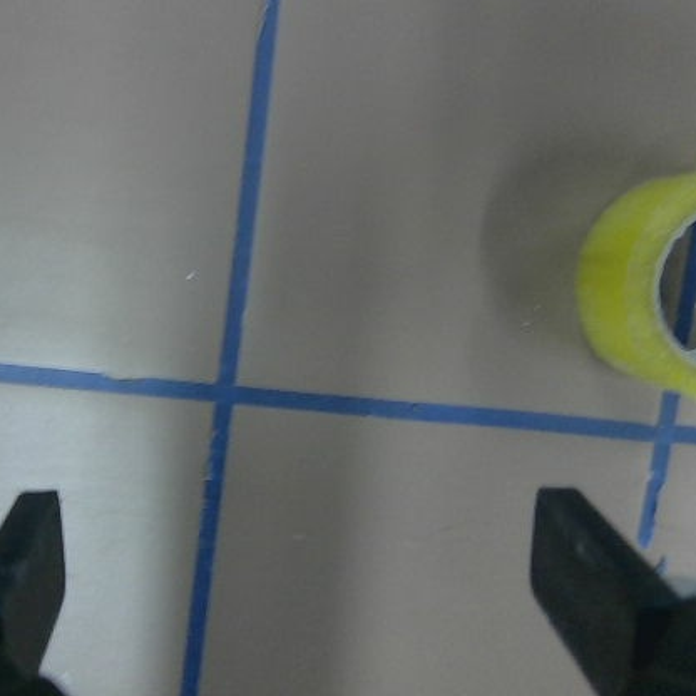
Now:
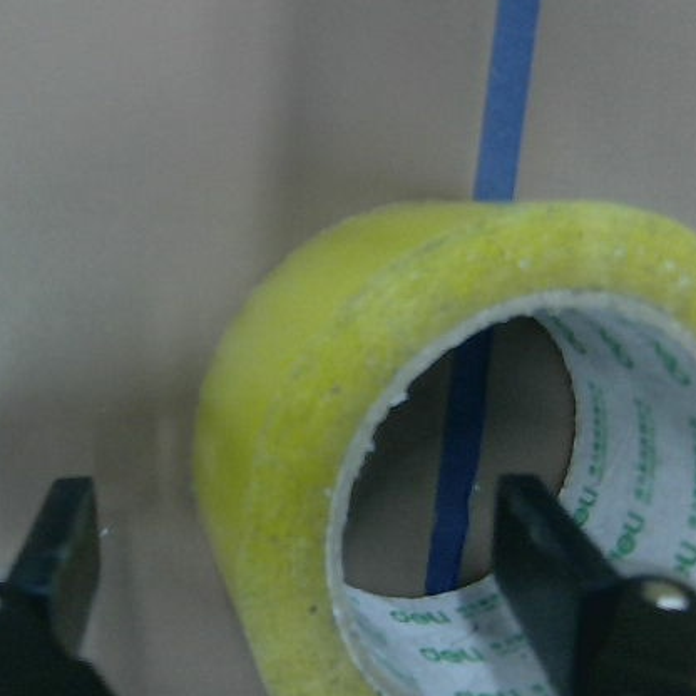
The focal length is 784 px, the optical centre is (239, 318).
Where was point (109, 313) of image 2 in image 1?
[543, 218]
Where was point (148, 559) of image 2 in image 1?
[549, 324]
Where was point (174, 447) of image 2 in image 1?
[564, 276]
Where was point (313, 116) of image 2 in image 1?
[630, 141]
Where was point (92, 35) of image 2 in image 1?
[546, 110]
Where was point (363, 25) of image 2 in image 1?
[652, 105]
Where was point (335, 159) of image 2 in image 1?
[638, 159]
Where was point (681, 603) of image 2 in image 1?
on the gripper
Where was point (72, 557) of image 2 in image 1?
on the gripper
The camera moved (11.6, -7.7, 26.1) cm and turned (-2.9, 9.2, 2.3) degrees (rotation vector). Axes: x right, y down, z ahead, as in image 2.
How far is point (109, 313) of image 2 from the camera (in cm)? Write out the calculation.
In image 1: (543, 218)
Lens distortion: small
Without the rotation = (543, 218) rotated by (2.9, -9.2, -2.3) degrees = (403, 174)
Disparity in x = 403 - 109 = 294 px
Pixels from centre = 403 - 239 = 164 px
Depth = (focal length * move right - pixels from centre * move ahead) / disparity = (784 * 11.6 - 164 * 26.1) / 294 = (9094.4 - 4280.4) / 294 = 4814 / 294 = 16.4 cm
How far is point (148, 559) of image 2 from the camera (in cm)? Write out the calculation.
In image 1: (549, 324)
Lens distortion: small
Without the rotation = (549, 324) rotated by (2.9, -9.2, -2.3) degrees = (411, 275)
Disparity in y = 275 - 559 = -284 px
Pixels from centre = 275 - 318 = -43 px
Depth = (focal length * move down - pixels from centre * move ahead) / disparity = (784 * (-7.7) - (-43) * 26.1) / (-284) = (-6036.8 - (-1122.3)) / (-284) = -4914.5 / (-284) = 17.3 cm
